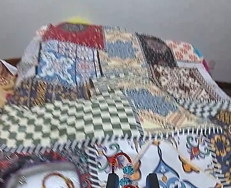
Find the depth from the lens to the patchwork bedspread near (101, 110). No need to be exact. Maybe 34 cm.
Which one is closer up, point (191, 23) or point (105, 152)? The nearer one is point (105, 152).
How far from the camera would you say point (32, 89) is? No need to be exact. Maybe 49 cm.
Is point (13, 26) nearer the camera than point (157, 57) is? No
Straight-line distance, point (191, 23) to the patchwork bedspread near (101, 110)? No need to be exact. About 149 cm.
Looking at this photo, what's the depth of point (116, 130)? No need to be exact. Estimated at 30 cm.
